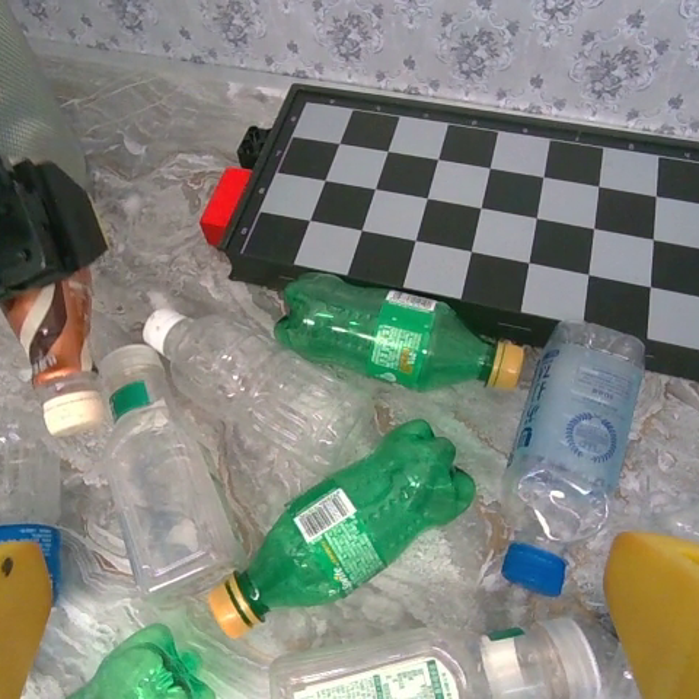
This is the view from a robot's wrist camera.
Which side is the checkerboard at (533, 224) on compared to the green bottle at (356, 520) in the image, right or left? right
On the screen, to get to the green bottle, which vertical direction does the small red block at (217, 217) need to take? down
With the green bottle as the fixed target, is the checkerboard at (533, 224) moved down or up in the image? down
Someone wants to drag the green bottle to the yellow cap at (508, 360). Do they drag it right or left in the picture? right
